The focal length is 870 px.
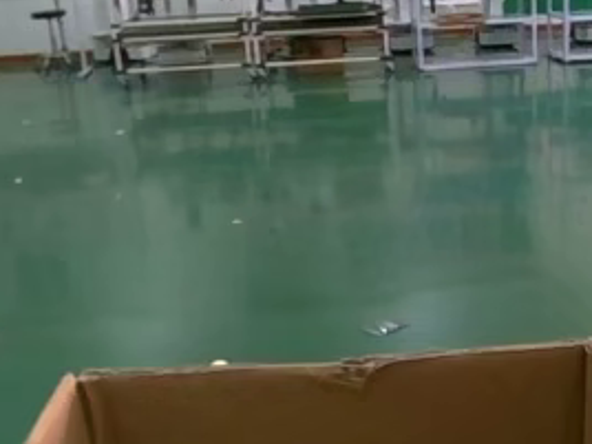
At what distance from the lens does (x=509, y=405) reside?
15.71 inches

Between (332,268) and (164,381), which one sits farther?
(332,268)

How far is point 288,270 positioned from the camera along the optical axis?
311.1 centimetres

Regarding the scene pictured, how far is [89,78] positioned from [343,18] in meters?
1.99

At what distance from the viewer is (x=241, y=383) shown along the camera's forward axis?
0.41 m

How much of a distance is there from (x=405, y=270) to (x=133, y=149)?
232.7 cm

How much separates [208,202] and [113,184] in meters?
0.61

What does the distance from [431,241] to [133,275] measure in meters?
1.10

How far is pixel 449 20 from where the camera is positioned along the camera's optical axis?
6311mm

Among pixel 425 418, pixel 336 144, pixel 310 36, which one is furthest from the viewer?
pixel 310 36

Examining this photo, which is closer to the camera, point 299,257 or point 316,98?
point 299,257

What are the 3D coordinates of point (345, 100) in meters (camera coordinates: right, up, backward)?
(0.322, 0.764, -5.471)

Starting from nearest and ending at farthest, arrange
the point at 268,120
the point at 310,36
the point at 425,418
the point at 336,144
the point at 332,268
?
the point at 425,418 → the point at 332,268 → the point at 336,144 → the point at 268,120 → the point at 310,36

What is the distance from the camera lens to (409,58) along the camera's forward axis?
647.0 centimetres

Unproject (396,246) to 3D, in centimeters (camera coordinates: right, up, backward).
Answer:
(37.9, -9.0, -322.0)

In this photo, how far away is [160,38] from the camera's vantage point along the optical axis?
252.96 inches

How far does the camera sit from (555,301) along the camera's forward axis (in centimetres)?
262.8

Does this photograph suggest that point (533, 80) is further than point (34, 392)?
Yes

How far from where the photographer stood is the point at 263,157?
14.729ft

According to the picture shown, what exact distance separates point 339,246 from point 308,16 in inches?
129.12

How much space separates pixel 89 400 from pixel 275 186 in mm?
3634

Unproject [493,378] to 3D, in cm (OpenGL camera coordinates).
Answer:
(9.2, -7.3, -39.5)

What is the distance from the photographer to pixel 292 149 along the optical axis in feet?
15.01
